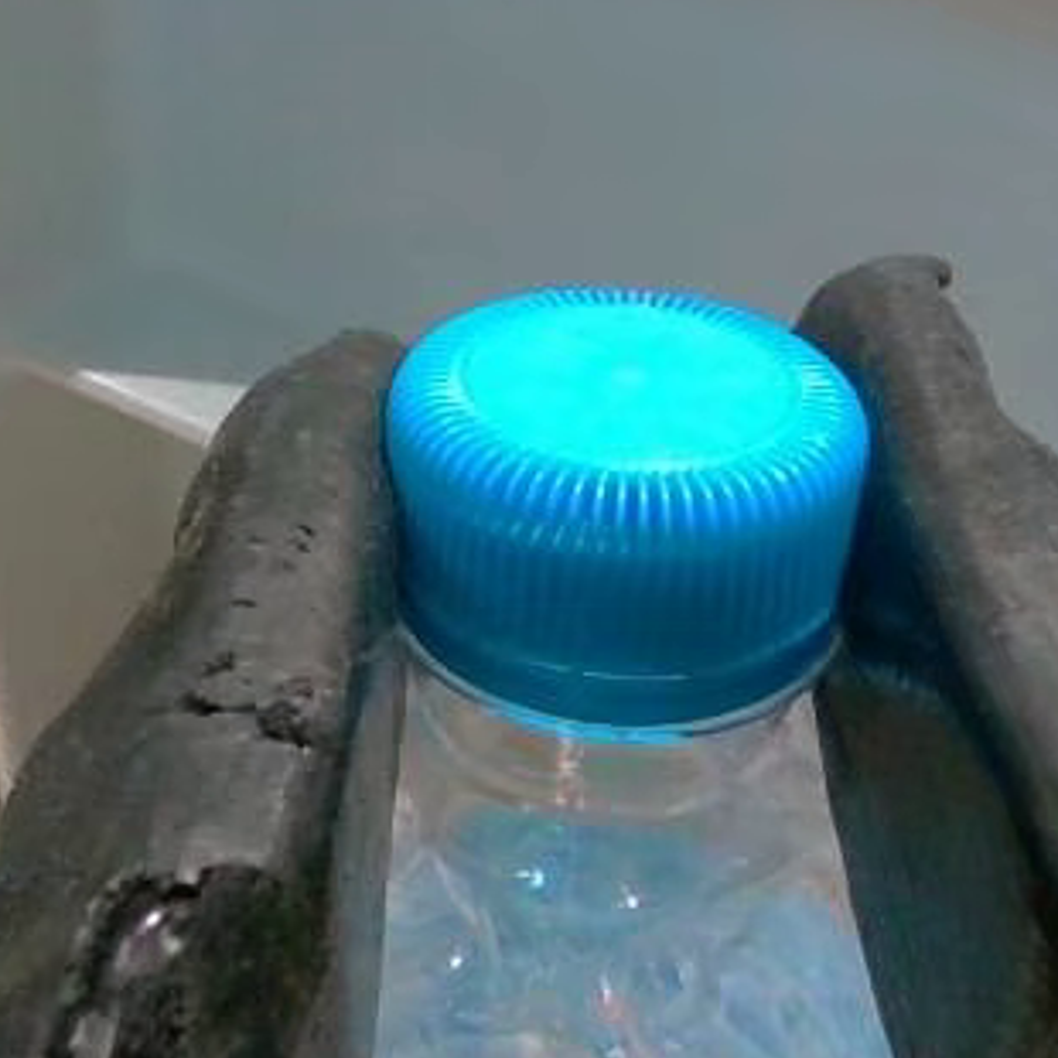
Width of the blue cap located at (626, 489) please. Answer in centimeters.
~3 centimeters
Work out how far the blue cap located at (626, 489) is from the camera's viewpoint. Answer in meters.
~0.07 meters
